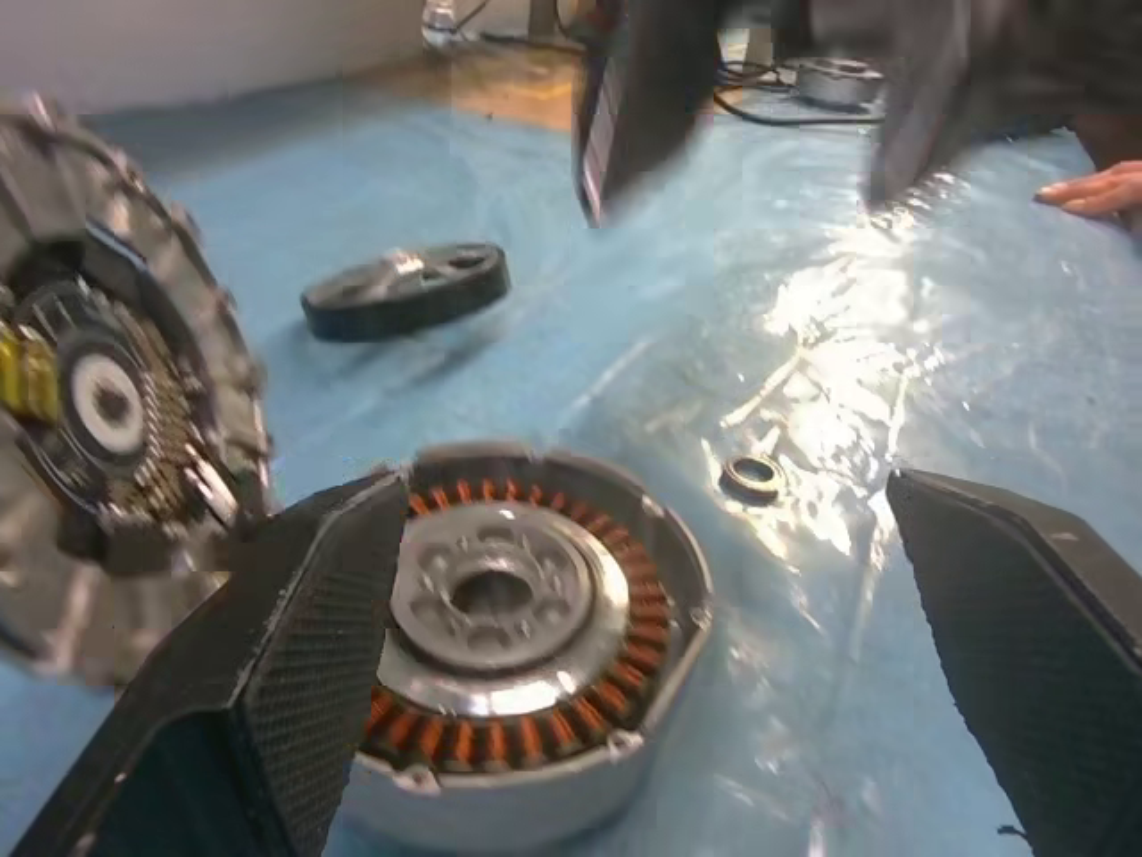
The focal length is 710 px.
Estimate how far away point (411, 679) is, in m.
0.122
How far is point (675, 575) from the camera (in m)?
0.145
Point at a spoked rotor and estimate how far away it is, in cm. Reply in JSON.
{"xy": [402, 291], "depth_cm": 25.5}
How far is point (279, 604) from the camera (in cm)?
6.6
